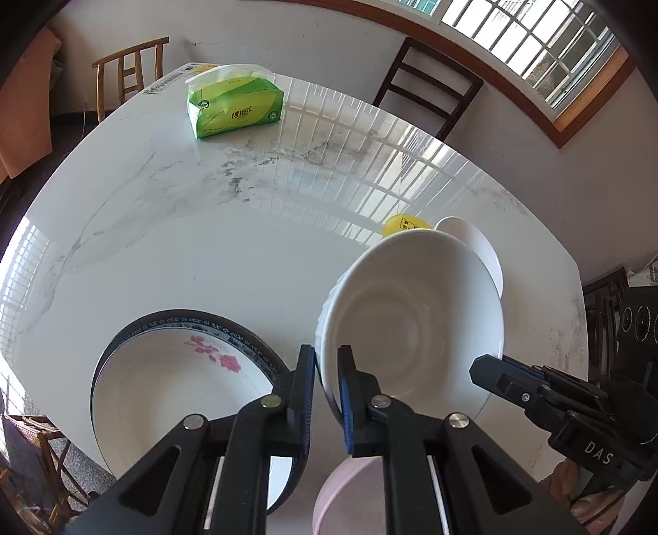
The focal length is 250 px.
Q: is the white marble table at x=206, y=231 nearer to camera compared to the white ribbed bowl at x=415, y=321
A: no
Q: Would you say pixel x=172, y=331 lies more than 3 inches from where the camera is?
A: yes
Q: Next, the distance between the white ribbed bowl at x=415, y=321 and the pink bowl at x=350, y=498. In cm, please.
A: 18.6
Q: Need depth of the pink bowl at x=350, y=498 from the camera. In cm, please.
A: 17.6
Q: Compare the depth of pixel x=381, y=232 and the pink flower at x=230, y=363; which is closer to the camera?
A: pink flower at x=230, y=363
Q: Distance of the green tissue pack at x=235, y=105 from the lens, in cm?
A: 25.3
